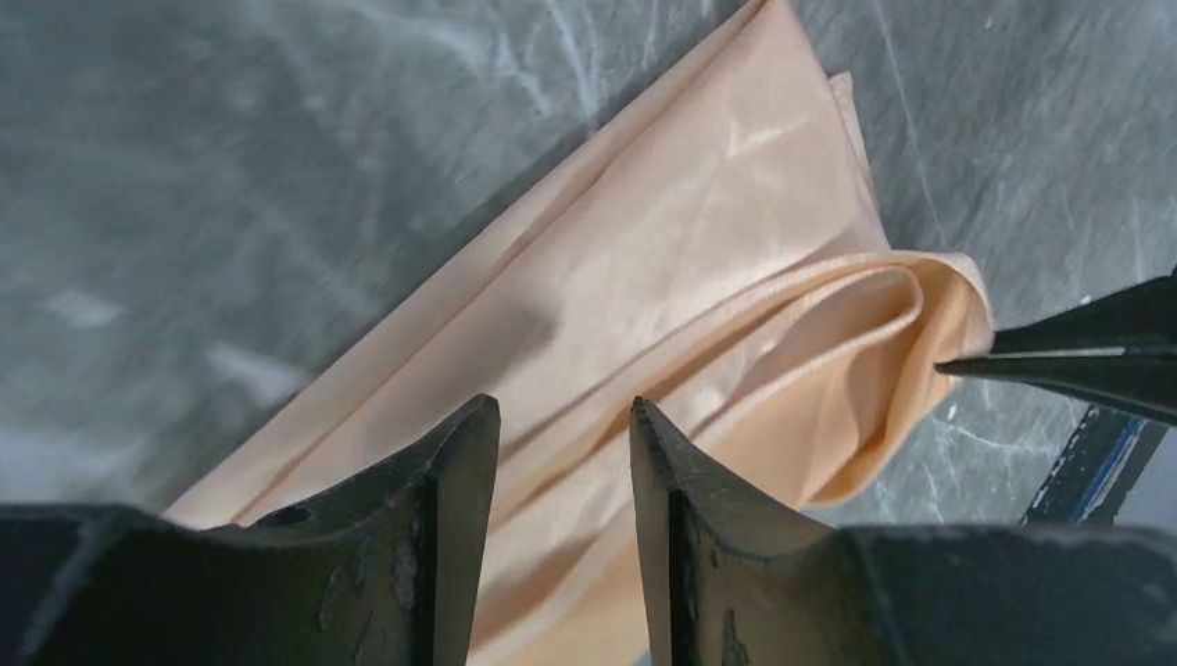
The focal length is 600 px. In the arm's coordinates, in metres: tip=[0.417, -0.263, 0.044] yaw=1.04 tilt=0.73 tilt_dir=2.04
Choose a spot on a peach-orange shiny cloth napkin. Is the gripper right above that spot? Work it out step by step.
Peach-orange shiny cloth napkin: pixel (689, 278)
Where the gripper would land: (527, 374)
Offset right in the picture: about 0.053 m
Offset up in the picture: about 0.024 m
Picture right, in the arm's axes = (cos(yaw), sin(yaw)) = (cos(1.04), sin(1.04)) = (0.506, 0.862)
Picture up, in the arm's axes = (-sin(yaw), cos(yaw)) = (-0.862, 0.506)
Move = offset right * picture right + offset up * picture up = 0.053 * (0.506, 0.862) + 0.024 * (-0.862, 0.506) = (0.006, 0.058) m
New position = tip + move = (0.417, -0.263) + (0.006, 0.058) = (0.423, -0.205) m
Distance to move = sqrt(0.006^2 + 0.058^2) = 0.058 m
Lined up (within 0.02 m)? 0.058 >= 0.02, so no
